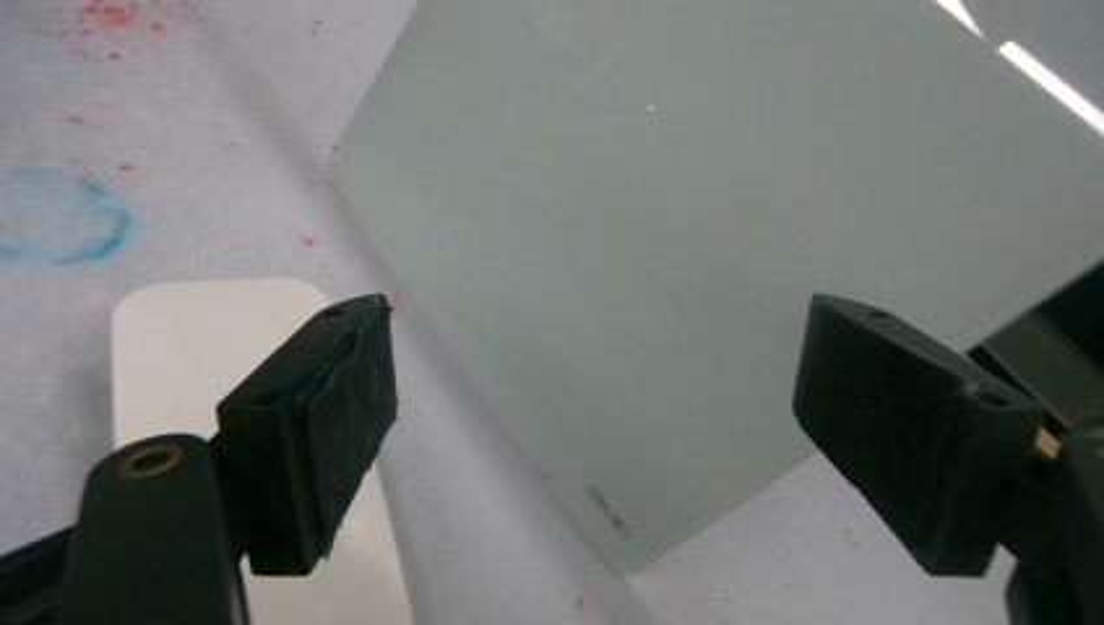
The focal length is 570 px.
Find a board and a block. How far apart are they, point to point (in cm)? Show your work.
Board: pixel (727, 235), depth ~ 16.7 cm
Block: pixel (196, 352), depth ~ 17.3 cm
Gap across the image ~ 16.5 cm
Depth gap = 17.3 - 16.7 = 0.6 cm
Distance = sqrt(gap across the image**2 + depth gap**2) = sqrt(16.5**2 + 0.6**2) = 16.5 cm
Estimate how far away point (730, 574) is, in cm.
22.2
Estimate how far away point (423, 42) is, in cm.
21.7
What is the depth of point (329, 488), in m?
0.07
